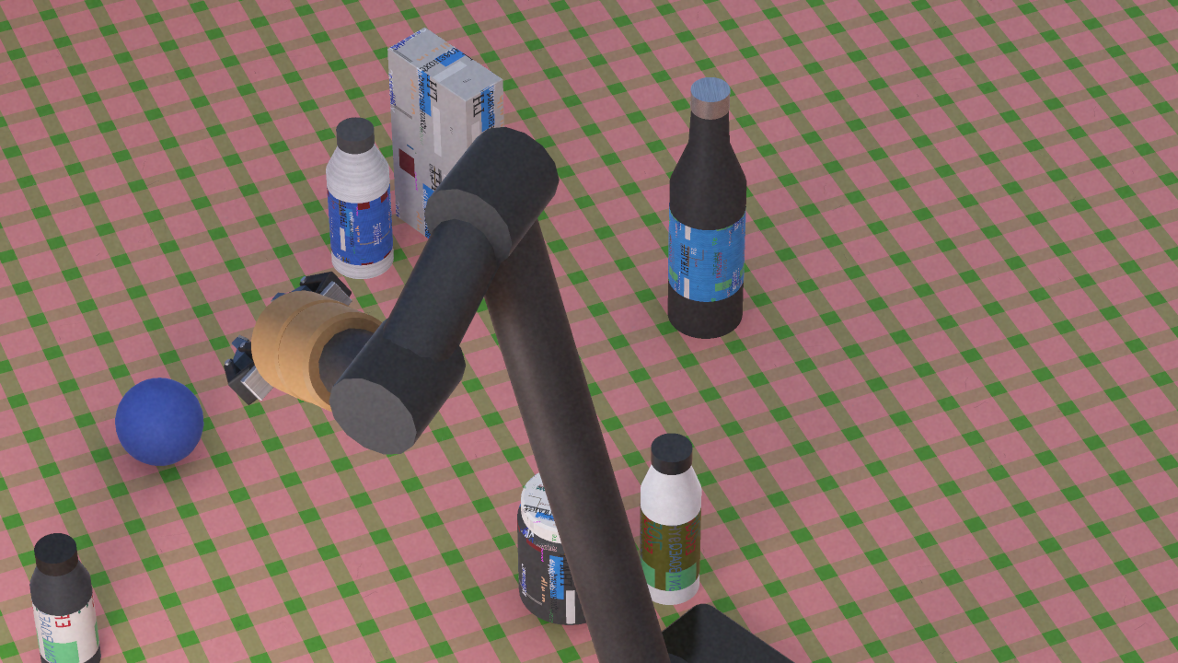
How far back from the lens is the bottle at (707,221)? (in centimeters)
approximately 291 centimeters
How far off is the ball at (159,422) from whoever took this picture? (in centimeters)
approximately 285 centimeters
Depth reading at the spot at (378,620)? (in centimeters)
approximately 277 centimeters
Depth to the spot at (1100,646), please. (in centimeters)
approximately 275 centimeters
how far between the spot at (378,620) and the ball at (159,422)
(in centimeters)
approximately 23 centimeters
